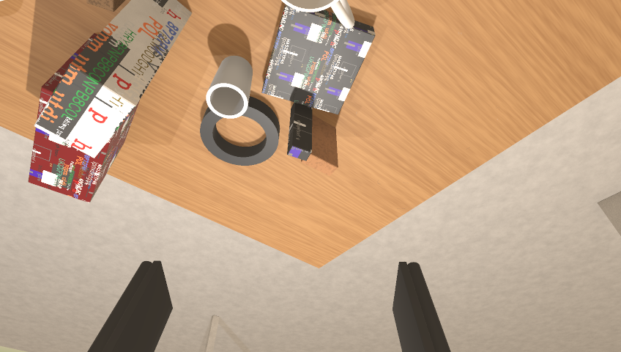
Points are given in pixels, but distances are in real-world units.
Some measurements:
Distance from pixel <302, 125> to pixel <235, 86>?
~10cm
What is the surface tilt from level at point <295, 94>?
~0 degrees
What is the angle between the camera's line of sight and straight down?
~45 degrees
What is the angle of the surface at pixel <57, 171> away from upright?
~90 degrees
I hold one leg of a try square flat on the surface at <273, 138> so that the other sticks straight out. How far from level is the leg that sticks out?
~90 degrees
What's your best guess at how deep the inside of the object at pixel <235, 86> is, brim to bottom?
~7cm
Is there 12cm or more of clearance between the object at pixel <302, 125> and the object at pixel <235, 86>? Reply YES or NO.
NO
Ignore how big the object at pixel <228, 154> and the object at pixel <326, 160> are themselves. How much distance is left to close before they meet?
~3cm
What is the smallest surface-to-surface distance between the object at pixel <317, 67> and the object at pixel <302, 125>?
~1cm
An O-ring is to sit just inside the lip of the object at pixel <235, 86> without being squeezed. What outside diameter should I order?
~4cm
